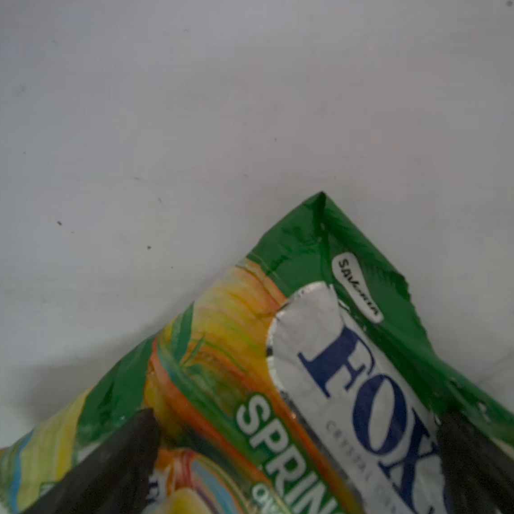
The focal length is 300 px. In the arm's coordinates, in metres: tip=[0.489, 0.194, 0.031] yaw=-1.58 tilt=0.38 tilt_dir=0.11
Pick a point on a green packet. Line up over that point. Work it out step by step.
Green packet: at (295, 384)
Going straight down, the gripper lands at: (298, 429)
Error right in the image ≈ 0.000 m
Error up in the image ≈ 0.022 m
Image right, in the arm's axes = (cos(yaw), sin(yaw)) = (cos(-1.58), sin(-1.58)) = (-0.009, -1.000)
Image up, in the arm's axes = (-sin(yaw), cos(yaw)) = (1.000, -0.009)
Move = error right × image right + error up × image up = 0.000 × (-0.009, -1.000) + 0.022 × (1.000, -0.009) = (0.022, 0.000) m
Target = tip + move = (0.489, 0.194) + (0.022, 0.000) = (0.511, 0.194) m
Length of the move = √(0.022² + 0.000²) = 0.022 m
Lined up already (within 0.02 m)? 0.022 ≥ 0.02, so no
